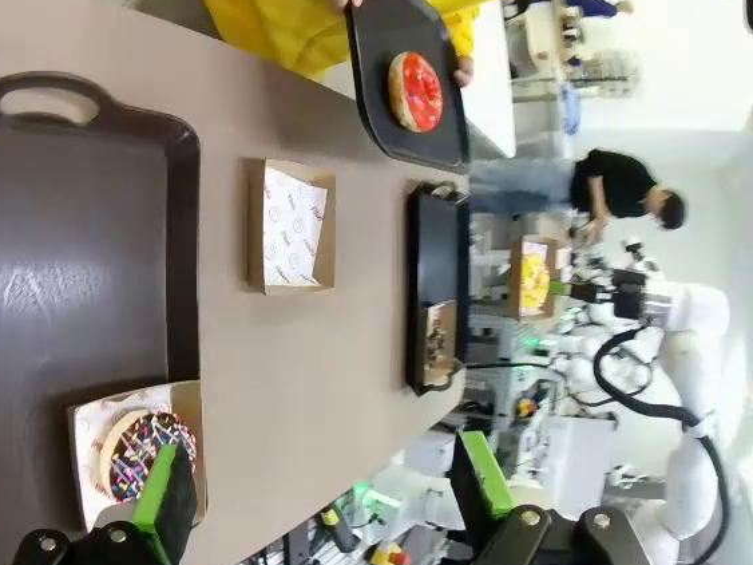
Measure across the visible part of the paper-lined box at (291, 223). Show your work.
Actual span: about 15.3 cm
Edges: (290, 294), (293, 164)
Span in the image = sqrt((293 - 290)^2 + (294 - 164)^2) = 130 px
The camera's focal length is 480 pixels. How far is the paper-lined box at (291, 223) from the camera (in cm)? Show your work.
Distance from the camera = focal length * actual span / span in the image = 480 * 15.3 / 130 = 56.5 cm
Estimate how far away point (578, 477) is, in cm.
227.5
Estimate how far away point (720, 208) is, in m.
3.475
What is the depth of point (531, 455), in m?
2.479
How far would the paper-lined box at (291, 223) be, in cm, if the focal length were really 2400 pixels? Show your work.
Distance from the camera = focal length * actual span / span in the image = 2400 * 15.3 / 130 = 282.5 cm
